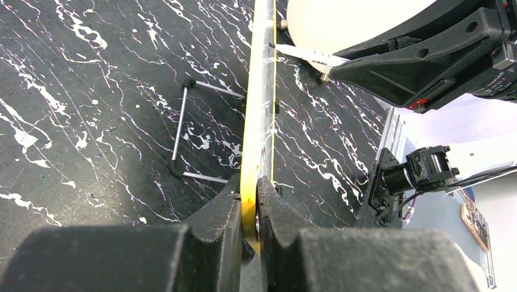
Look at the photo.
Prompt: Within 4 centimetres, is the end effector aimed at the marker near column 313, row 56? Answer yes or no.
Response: No.

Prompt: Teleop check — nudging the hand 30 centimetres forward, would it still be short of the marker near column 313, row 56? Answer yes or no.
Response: No.

